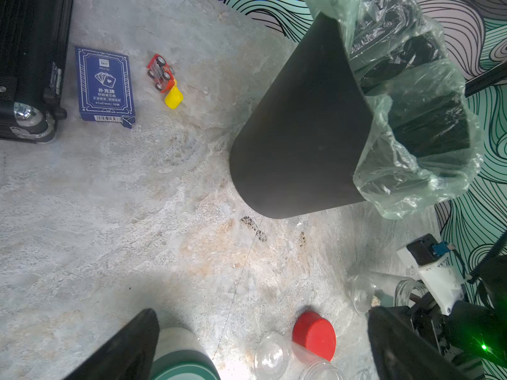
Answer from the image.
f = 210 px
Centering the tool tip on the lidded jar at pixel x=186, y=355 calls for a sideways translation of 68 millimetres left.
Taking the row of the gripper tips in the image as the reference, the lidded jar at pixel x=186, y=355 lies below it.
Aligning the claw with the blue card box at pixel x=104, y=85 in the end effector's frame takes 208 millimetres left and 80 millimetres up.
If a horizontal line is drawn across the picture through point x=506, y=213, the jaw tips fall below it.
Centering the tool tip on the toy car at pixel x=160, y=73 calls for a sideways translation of 153 millimetres left.
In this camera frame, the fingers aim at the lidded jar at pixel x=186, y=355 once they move down.
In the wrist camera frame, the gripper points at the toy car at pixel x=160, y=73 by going up.
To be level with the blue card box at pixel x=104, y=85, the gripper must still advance 247 millimetres.
